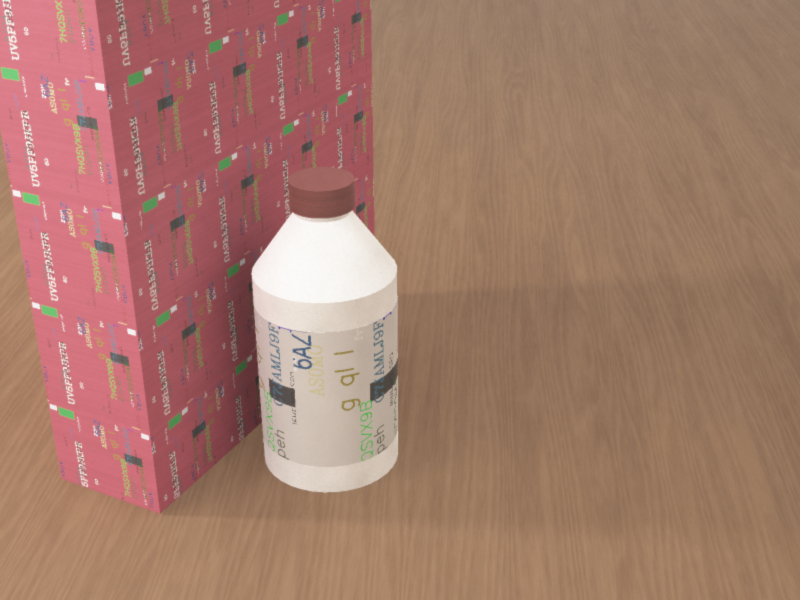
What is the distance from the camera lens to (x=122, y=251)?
47.2 cm

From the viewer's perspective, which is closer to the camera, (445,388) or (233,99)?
(233,99)

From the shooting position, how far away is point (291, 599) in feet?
1.585

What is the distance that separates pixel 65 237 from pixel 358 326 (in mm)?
133

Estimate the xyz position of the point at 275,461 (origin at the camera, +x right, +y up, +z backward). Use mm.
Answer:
(-61, -79, -556)

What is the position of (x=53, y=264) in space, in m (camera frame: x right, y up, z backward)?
(-0.151, 0.015, -0.495)

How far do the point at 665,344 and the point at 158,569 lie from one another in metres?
0.330

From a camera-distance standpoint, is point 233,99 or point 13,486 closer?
point 233,99

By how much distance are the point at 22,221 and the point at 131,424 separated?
0.103 m

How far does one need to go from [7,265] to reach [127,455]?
0.301 meters

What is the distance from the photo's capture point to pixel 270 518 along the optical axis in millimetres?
531

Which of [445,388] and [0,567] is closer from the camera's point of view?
[0,567]

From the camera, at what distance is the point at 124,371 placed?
503 mm

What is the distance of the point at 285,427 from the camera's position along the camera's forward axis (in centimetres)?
53.9

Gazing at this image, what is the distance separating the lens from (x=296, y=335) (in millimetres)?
511

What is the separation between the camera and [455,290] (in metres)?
0.739

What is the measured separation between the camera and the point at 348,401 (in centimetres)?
52.7
